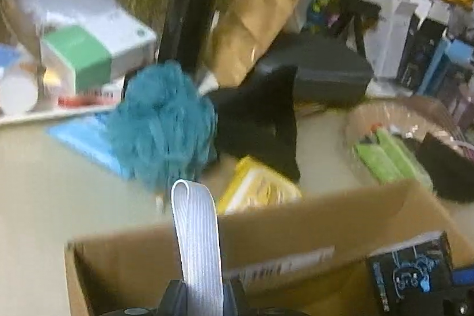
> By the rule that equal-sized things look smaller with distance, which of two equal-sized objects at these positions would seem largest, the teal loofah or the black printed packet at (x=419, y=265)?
The black printed packet.
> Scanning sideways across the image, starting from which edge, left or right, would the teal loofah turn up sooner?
Left.
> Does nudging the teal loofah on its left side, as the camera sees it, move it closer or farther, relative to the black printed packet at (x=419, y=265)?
Closer.
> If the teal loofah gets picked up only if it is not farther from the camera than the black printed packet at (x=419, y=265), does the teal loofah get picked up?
No.
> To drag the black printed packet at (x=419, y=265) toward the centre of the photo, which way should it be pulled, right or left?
Left.
